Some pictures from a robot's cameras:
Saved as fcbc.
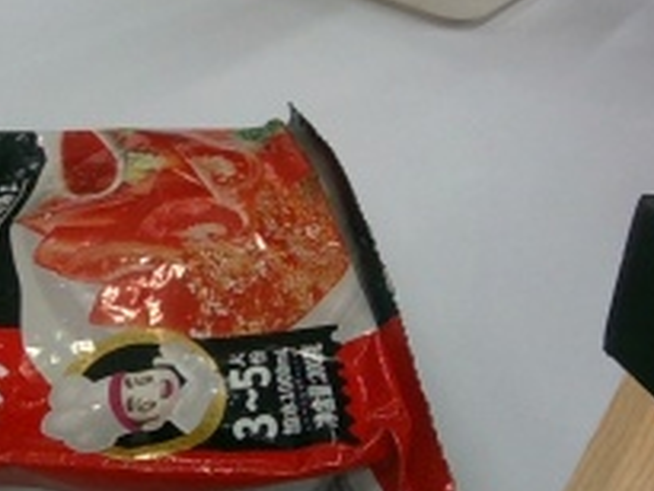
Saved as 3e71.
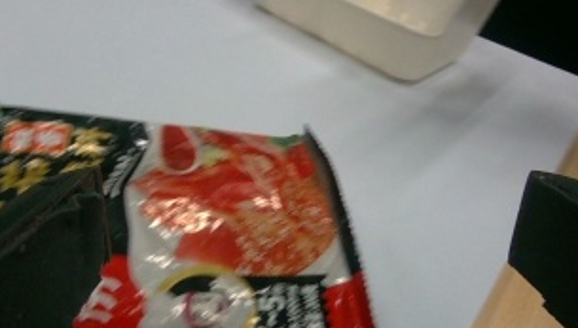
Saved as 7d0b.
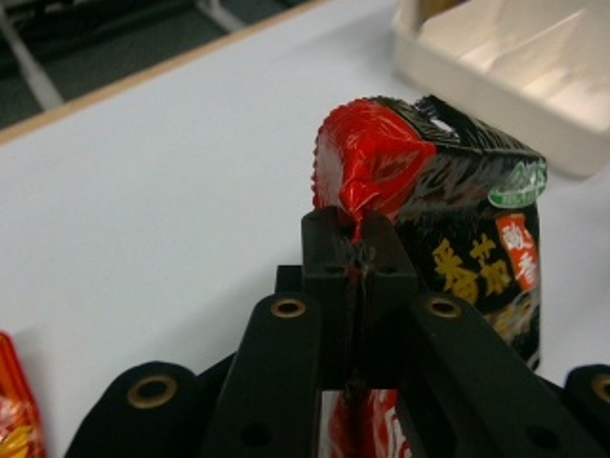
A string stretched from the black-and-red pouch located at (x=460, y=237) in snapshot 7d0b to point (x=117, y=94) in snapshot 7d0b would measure 0.392 meters.
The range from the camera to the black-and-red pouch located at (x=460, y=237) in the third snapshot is 0.122 meters.
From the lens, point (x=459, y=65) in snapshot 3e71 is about 0.449 meters away.
